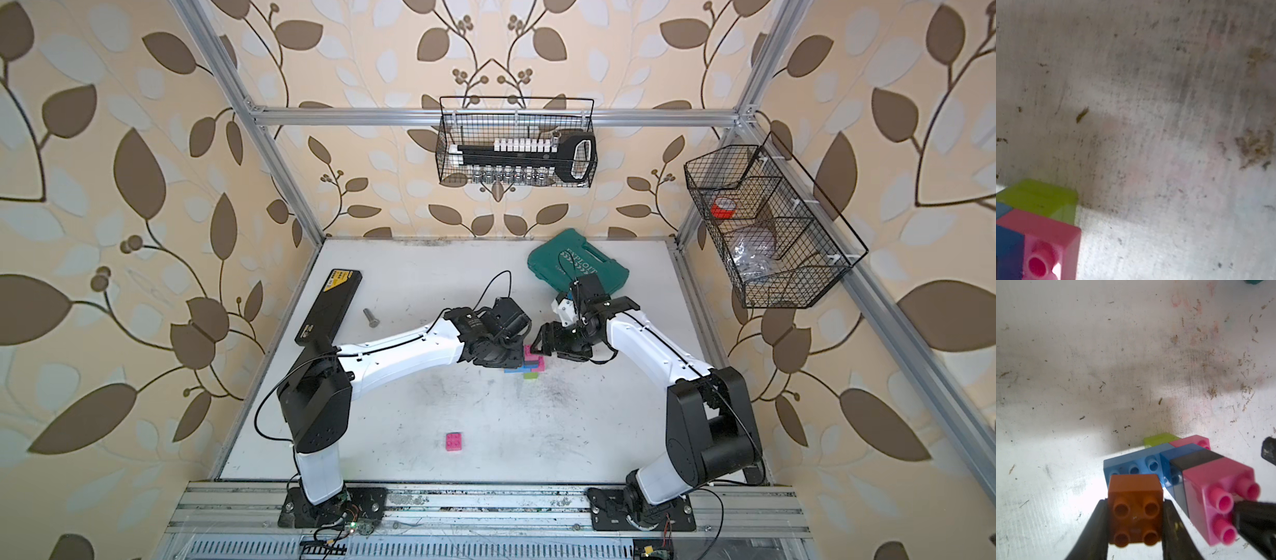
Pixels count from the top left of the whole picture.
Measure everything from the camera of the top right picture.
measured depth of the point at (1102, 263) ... 18 centimeters.
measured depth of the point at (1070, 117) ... 17 centimeters.
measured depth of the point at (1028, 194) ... 17 centimeters.
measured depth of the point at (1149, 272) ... 18 centimeters.
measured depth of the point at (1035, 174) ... 18 centimeters.
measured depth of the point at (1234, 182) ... 17 centimeters.
